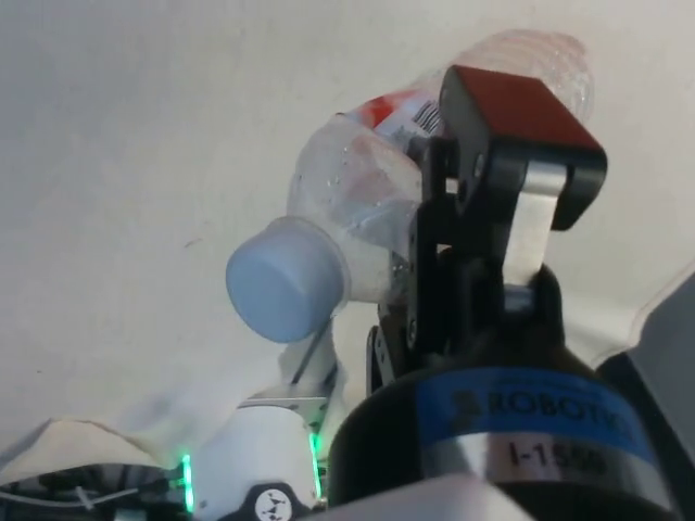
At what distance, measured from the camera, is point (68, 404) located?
0.670m

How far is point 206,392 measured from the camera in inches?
27.81

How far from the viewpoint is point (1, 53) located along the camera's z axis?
0.389m

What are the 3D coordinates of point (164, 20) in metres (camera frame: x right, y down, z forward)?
(-0.110, -0.151, 0.398)

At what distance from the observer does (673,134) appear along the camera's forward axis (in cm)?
58.5

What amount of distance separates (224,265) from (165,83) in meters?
0.185

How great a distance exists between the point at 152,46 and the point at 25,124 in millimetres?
99

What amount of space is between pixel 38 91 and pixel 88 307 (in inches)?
8.51

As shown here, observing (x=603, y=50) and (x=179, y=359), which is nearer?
(x=603, y=50)

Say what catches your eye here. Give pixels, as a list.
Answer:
- pale cap (285,278)

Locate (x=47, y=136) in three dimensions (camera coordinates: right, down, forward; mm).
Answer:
(-198, -90, 438)

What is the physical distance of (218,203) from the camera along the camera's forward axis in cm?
51.7

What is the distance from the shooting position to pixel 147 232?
1.713ft

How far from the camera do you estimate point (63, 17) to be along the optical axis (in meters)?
0.382

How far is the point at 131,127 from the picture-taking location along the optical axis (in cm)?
44.8

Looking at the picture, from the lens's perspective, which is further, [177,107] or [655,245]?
[655,245]

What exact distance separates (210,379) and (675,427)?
1.054m

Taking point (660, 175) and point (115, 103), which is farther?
point (660, 175)
